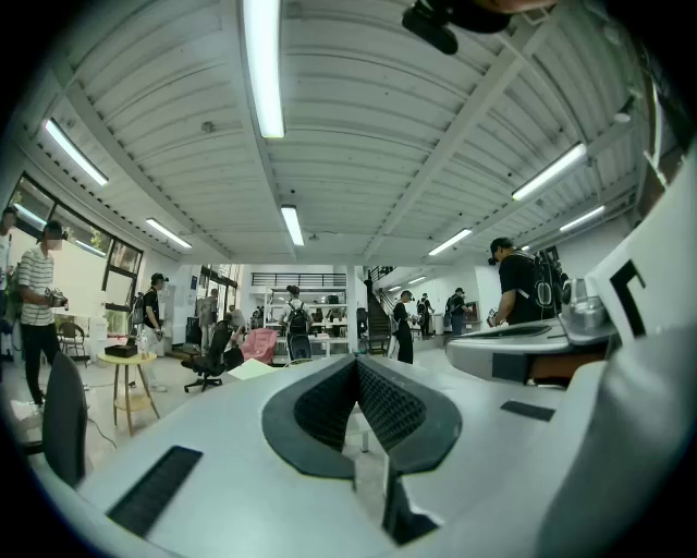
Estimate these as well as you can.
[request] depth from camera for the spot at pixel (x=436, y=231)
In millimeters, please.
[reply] 3335 millimeters
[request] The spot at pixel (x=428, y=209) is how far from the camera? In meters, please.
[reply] 2.59 meters
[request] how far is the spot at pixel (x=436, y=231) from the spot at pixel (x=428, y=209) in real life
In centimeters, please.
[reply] 92 centimeters
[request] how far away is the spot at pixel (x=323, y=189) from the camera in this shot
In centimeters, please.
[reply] 207 centimeters
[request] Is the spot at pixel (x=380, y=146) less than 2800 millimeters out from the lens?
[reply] yes
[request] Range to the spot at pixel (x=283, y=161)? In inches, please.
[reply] 61 inches
